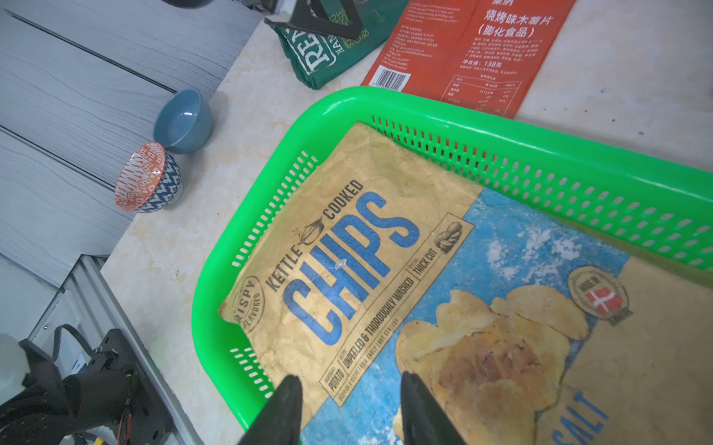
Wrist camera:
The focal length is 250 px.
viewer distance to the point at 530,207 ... 17.0cm.
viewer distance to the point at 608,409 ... 12.0cm.
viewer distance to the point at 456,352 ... 14.6cm.
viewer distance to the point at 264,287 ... 19.5cm.
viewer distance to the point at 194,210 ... 41.2cm.
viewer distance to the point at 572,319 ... 13.7cm.
